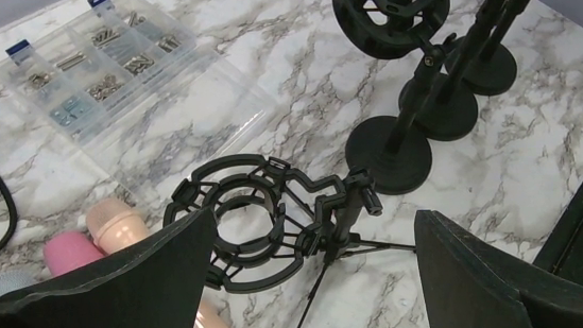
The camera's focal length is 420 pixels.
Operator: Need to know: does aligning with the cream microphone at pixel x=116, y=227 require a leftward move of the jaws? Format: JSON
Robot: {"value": true}
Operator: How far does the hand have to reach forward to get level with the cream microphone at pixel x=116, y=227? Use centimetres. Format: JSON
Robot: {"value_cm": 13.1}
